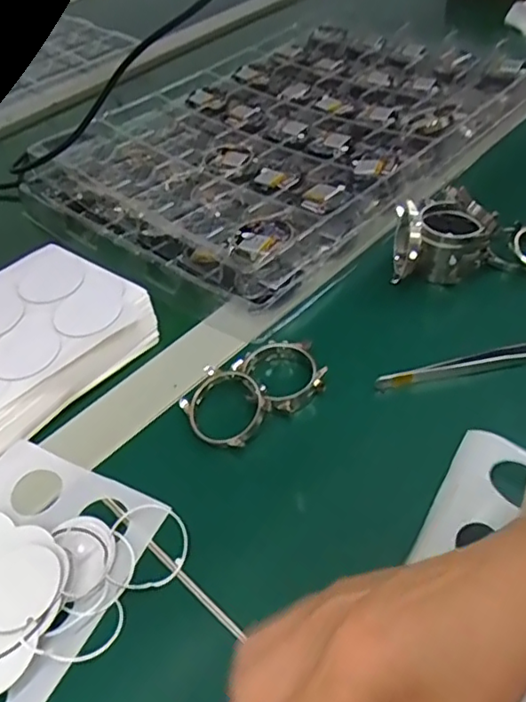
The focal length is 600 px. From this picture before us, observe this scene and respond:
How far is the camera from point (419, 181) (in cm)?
49.9

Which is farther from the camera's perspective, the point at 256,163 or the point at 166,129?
the point at 166,129

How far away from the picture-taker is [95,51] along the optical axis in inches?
29.49

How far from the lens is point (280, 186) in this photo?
501mm

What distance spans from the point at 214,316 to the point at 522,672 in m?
0.28

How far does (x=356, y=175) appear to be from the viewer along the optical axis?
0.49 m

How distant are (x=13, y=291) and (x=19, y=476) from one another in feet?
0.42

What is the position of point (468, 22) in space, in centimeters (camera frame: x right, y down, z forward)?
(27.2, -43.4, 79.3)

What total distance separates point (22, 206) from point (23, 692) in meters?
0.42

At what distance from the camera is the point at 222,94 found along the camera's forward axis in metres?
0.64

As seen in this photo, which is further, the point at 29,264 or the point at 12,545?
the point at 29,264

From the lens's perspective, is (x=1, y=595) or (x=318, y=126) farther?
(x=318, y=126)

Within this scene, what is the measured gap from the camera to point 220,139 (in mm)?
567

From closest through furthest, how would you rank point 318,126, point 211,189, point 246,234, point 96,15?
point 246,234 → point 211,189 → point 318,126 → point 96,15

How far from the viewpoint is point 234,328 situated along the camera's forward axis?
410 millimetres

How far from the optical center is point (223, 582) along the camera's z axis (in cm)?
33.7

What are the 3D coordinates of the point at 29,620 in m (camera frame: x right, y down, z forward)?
(-0.106, 0.123, 0.278)

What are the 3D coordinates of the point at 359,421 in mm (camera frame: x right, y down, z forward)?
(59, 43, 372)

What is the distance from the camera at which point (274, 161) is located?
538mm

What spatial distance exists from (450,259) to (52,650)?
32.1 cm

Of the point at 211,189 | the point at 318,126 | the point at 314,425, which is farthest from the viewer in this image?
the point at 318,126

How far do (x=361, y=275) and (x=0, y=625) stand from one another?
12.39 inches

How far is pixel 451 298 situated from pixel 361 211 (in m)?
0.10
